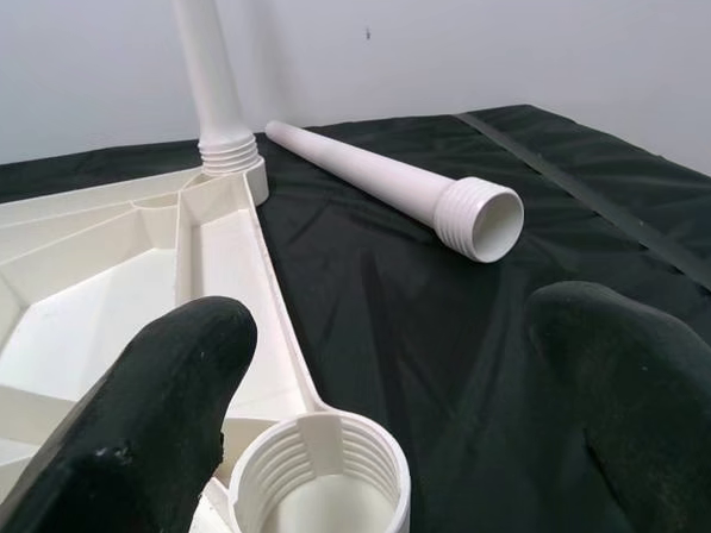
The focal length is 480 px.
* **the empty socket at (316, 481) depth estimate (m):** 0.187
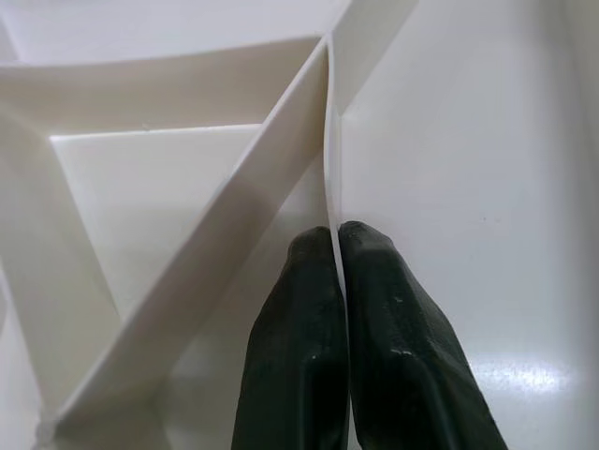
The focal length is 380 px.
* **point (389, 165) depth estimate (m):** 0.110
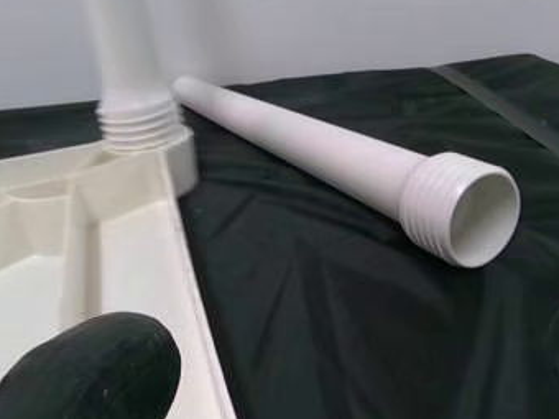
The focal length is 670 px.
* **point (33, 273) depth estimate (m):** 0.371
